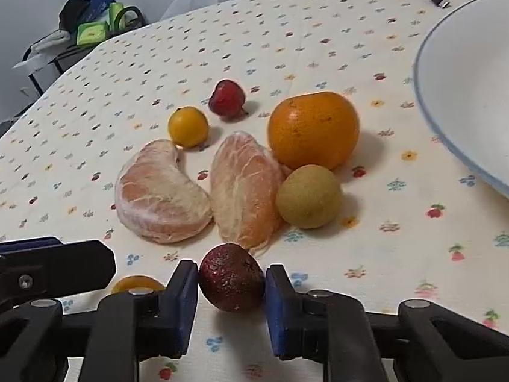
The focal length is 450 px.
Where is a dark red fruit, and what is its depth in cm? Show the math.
Position in the image: (231, 277)
Endpoints: (231, 243), (231, 313)
Apparent size = 313 − 243 = 70 px
Real size ≈ 2.4 cm
Distance = focal length × real size ÷ apparent size = 450 × 2.4 ÷ 70 = 15.4 cm
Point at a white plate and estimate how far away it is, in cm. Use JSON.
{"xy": [433, 105], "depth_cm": 16.7}
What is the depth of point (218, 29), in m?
0.441
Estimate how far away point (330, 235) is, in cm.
18.5
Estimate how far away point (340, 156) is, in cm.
20.1
